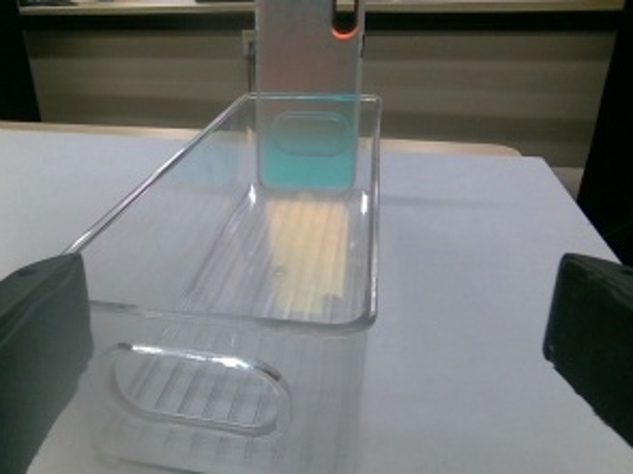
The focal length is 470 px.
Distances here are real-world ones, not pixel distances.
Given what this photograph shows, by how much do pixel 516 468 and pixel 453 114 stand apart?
1.49m

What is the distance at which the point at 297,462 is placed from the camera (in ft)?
0.49

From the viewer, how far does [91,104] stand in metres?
1.59

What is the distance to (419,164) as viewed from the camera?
41.9 centimetres

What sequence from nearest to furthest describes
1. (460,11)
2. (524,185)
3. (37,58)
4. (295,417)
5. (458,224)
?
(295,417)
(458,224)
(524,185)
(460,11)
(37,58)

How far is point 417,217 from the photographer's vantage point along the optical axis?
333 mm

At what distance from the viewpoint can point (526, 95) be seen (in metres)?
1.48

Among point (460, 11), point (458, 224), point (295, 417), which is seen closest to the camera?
point (295, 417)

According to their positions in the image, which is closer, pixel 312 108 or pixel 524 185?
pixel 312 108

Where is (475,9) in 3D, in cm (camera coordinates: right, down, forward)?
(34.7, -50.2, 106.0)

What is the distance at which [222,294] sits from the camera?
0.25 m

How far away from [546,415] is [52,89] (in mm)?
1833

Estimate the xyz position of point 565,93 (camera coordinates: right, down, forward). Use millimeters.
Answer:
(742, -432, 1468)

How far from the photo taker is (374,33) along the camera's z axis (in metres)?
1.43

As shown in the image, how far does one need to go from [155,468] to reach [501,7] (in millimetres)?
1176

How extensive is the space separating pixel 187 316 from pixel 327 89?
0.25m

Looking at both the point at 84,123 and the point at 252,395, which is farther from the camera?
the point at 84,123

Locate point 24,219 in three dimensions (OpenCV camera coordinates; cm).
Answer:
(-21.1, -1.2, 31.8)

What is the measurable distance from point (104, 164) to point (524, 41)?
136.5cm

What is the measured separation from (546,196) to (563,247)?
78mm

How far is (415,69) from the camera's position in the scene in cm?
147.6

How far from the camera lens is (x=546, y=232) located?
31.7 centimetres

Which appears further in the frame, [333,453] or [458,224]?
[458,224]
